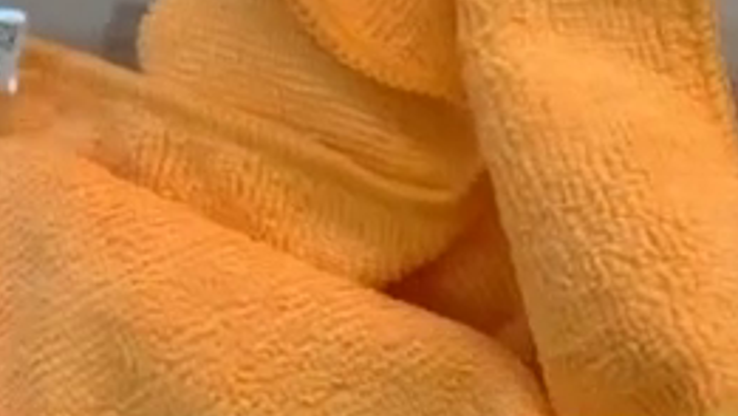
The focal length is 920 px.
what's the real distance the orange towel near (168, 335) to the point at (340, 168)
It's about 4.0 cm.
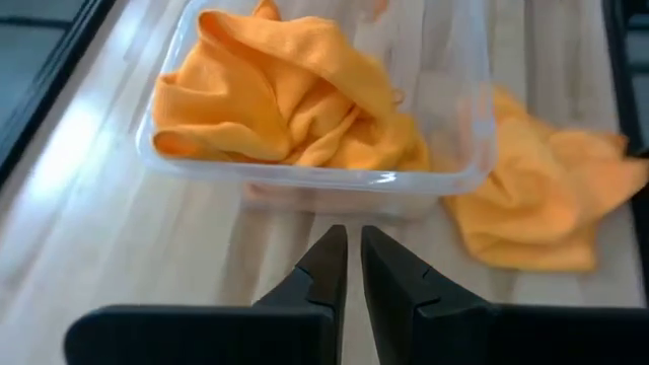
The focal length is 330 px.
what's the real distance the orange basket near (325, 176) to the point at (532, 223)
It's about 22.0 cm.
